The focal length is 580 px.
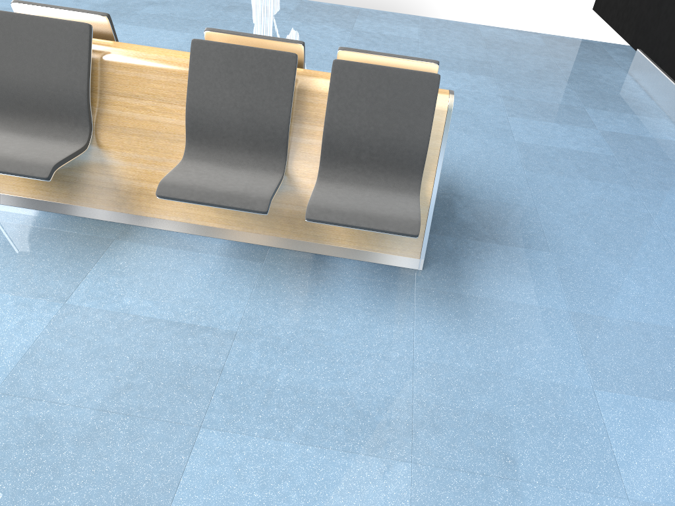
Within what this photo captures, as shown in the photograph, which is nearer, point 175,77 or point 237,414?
point 237,414

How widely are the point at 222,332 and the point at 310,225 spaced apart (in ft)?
2.48

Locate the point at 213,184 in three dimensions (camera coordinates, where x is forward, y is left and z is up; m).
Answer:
(2.58, 0.55, 0.30)

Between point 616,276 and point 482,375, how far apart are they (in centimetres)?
117

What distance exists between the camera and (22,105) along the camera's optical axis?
110 inches

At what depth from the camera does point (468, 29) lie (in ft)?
22.9

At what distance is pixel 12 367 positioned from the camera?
215 centimetres

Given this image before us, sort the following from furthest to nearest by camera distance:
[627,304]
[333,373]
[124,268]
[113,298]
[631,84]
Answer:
[631,84] → [627,304] → [124,268] → [113,298] → [333,373]

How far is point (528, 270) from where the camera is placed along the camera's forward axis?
9.89ft

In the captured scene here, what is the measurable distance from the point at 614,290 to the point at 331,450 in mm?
1776

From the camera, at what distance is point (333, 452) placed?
200 centimetres

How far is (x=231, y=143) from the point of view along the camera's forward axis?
2.79 m

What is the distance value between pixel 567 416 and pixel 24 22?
9.54 ft

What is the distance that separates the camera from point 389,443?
6.75 ft

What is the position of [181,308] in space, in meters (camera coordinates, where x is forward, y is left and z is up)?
(2.51, 0.67, -0.24)

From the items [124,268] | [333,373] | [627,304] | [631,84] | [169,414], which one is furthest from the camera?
[631,84]

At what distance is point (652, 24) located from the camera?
6.66 meters

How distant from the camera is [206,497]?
5.97 ft

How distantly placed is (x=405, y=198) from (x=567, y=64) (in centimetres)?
446

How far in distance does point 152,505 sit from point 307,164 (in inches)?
64.7

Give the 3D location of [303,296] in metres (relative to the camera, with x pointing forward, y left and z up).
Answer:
(2.66, 0.15, -0.20)

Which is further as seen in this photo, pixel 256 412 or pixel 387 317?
pixel 387 317

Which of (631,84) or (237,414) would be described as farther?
(631,84)
